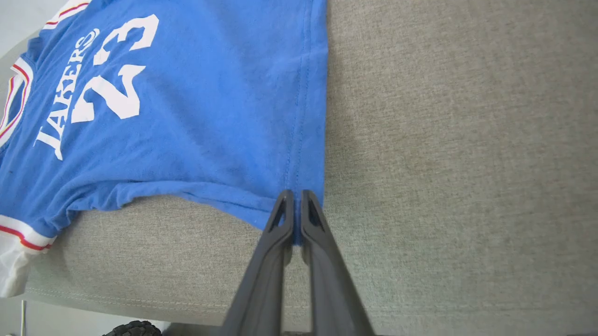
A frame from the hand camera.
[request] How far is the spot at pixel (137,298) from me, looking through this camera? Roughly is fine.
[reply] Roughly 19cm
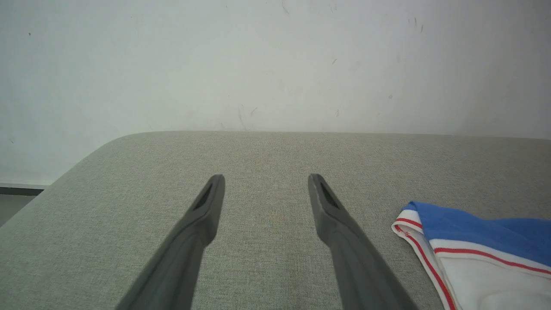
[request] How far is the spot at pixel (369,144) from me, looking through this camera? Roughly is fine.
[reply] Roughly 38cm
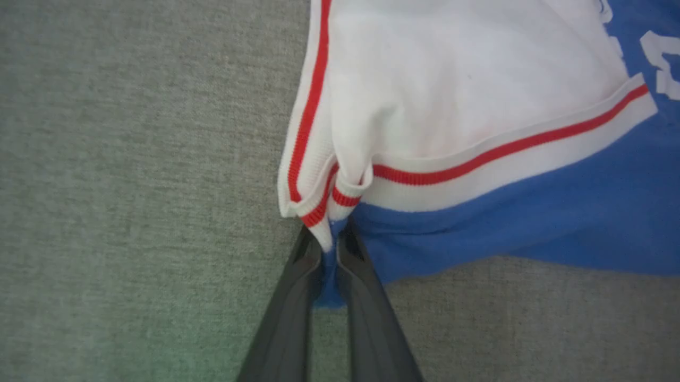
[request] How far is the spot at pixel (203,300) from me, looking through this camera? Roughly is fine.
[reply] Roughly 9cm
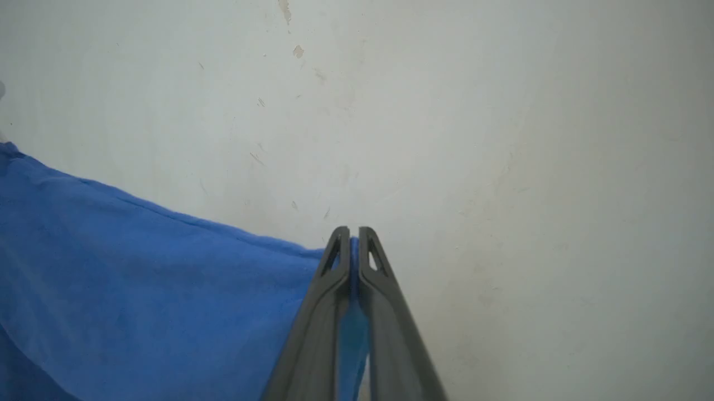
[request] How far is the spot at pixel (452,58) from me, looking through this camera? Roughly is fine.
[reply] Roughly 35cm
